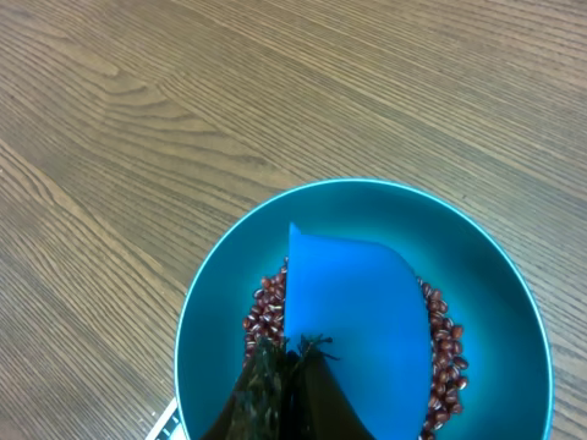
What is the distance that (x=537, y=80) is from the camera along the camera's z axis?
11.92 inches

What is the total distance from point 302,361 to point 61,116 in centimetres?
40.1

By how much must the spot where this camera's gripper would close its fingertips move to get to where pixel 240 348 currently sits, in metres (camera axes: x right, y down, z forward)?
(-0.032, 0.042, 0.140)

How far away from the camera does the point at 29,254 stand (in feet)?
1.137

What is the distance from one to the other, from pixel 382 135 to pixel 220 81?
0.509 feet

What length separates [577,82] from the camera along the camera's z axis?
29.6cm

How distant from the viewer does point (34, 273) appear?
34.1 cm

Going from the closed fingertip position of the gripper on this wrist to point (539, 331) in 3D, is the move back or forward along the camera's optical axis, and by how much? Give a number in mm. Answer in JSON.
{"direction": "forward", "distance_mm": 68}

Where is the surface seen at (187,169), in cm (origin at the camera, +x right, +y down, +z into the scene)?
(-9.0, -4.3, 34.0)

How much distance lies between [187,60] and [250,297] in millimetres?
248

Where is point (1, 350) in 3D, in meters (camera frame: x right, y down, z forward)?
(-0.240, 0.107, 0.326)

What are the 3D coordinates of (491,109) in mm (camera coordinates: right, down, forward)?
(153, -86, 303)

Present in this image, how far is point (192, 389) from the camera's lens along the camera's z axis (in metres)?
0.195

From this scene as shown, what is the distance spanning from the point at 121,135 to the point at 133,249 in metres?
0.112

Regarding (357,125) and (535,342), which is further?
(357,125)

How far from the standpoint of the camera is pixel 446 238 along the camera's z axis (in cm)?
20.4

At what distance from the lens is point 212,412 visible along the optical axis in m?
0.200

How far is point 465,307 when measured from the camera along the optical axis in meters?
0.221

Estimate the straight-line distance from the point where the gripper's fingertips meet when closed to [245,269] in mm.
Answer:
139

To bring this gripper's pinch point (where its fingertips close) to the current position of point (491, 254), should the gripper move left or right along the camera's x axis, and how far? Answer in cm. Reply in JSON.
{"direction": "right", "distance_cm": 8.9}

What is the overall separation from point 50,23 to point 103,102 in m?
0.133

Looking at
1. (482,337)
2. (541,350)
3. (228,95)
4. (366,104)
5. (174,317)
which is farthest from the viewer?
(228,95)

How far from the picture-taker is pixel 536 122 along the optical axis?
0.963 feet

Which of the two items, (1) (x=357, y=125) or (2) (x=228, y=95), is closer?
(1) (x=357, y=125)

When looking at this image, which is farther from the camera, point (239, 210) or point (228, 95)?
point (228, 95)

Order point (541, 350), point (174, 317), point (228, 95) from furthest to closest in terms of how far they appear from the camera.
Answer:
point (228, 95), point (174, 317), point (541, 350)

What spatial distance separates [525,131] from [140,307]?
0.325 m
